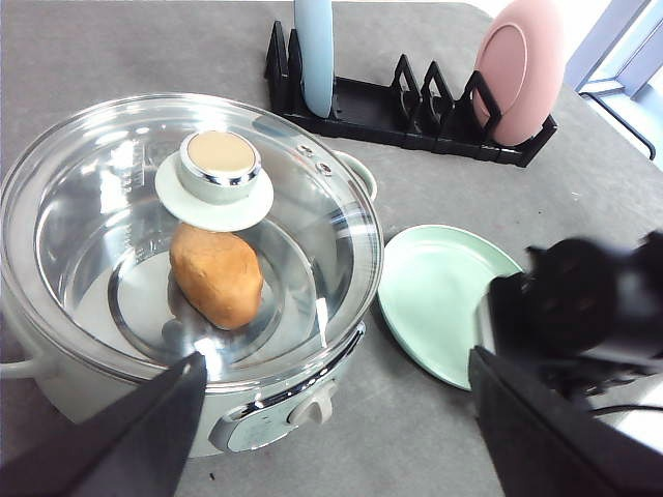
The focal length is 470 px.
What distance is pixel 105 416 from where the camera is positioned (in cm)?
9.0

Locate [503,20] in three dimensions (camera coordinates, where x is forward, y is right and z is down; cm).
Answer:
(65.0, 21.8, -31.3)

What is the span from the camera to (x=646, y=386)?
54.3cm

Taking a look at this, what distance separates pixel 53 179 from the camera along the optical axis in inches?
12.26

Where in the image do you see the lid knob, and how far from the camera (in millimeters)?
[218, 163], 270 millimeters

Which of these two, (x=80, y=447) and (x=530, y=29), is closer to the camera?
(x=80, y=447)

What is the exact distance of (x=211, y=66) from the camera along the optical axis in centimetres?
65.6

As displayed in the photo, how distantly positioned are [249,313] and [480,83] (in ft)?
1.79

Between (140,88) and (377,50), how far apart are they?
0.42 m

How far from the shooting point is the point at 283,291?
0.42m

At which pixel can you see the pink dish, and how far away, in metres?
[517, 72], 0.629 metres

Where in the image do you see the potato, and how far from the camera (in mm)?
(215, 276), 336 mm

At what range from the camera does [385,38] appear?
86.6cm

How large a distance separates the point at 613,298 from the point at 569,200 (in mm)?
545

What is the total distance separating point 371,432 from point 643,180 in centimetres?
72.7

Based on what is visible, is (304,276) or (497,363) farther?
(304,276)

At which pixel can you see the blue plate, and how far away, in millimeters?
(315,51), 509 millimeters

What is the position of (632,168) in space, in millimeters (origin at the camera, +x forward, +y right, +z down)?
(860, 523, -145)

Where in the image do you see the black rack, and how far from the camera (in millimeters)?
(403,108), 691 millimeters

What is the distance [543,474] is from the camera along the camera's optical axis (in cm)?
8.9

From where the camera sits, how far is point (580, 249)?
261mm

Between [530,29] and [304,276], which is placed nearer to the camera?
[304,276]
